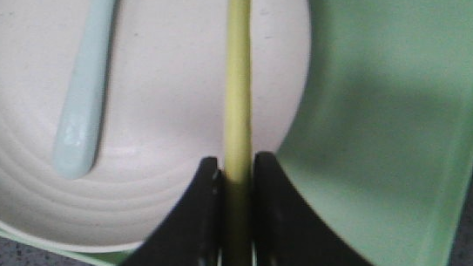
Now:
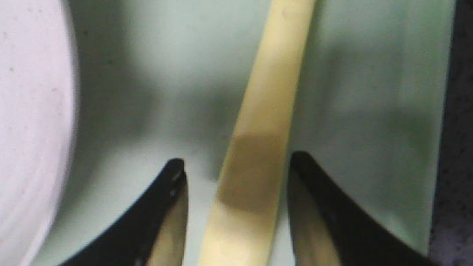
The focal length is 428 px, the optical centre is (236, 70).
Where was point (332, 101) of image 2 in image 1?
[417, 140]
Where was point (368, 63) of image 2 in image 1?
[441, 122]
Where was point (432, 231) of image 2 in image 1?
[458, 231]
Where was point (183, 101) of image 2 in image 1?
[329, 120]
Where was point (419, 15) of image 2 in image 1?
out of view
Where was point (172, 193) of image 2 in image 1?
on the gripper
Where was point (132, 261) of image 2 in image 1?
on the gripper
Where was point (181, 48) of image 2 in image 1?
[336, 89]
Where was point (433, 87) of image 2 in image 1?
out of view
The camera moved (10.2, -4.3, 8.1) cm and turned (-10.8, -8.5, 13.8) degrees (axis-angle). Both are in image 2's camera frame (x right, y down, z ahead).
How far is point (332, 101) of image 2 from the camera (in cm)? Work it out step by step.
Same point in image 1: (417, 140)
Lens distortion: small
Corrected for the turn = (417, 140) rotated by (10.8, 8.5, -13.8) degrees = (499, 5)
Parallax in x = 499 - 332 = 167 px
Pixels from centre = 499 - 236 = 263 px
Depth = (focal length * move right - pixels from centre * move ahead) / parallax = (428 * 10.2 - 263 * 8.1) / 167 = (4365.6 - 2130.3) / 167 = 2235.3 / 167 = 13.4 cm
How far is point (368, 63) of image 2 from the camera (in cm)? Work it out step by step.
Same point in image 1: (441, 122)
Lens distortion: small
Corrected for the turn = (441, 122) rotated by (10.8, 8.5, -13.8) degrees = (524, -21)
Parallax in x = 524 - 368 = 156 px
Pixels from centre = 524 - 236 = 288 px
Depth = (focal length * move right - pixels from centre * move ahead) / parallax = (428 * 10.2 - 288 * 8.1) / 156 = (4365.6 - 2332.8) / 156 = 2032.8 / 156 = 13.0 cm
